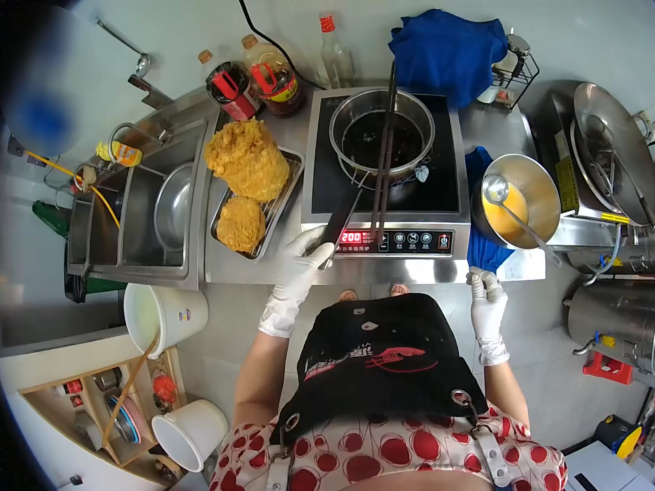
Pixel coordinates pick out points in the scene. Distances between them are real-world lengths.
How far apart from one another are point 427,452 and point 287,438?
132 mm

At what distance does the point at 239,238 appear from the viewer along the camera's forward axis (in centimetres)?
61.6

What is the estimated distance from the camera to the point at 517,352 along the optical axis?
112.1 cm

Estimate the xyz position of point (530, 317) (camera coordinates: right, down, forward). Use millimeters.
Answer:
(1215, 430, 1109)

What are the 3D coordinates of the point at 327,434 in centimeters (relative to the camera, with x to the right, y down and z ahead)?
(-0.7, 17.4, 18.6)

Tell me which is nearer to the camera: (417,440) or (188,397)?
(417,440)

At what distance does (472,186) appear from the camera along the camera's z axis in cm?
52.2

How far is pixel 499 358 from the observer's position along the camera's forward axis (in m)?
0.318

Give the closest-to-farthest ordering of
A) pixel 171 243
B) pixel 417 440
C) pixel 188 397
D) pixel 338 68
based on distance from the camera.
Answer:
pixel 417 440
pixel 338 68
pixel 171 243
pixel 188 397

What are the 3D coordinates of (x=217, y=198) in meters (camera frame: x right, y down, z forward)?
(-0.362, -0.154, 0.755)

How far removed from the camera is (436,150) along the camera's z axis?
1.835 feet

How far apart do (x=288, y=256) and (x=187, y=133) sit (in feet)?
2.501

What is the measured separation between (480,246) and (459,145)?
249mm

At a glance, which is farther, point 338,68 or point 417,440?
point 338,68

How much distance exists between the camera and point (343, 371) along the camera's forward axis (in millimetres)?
279

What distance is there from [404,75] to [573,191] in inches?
21.96

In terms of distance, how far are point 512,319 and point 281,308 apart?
1.468 metres

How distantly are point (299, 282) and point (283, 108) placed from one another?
0.530 m

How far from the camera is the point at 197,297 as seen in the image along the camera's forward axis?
1595 mm

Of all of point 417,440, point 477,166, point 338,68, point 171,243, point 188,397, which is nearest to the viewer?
point 417,440

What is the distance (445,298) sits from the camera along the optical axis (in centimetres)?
117.3

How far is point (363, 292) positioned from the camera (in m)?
1.331

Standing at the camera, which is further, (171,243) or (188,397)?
(188,397)
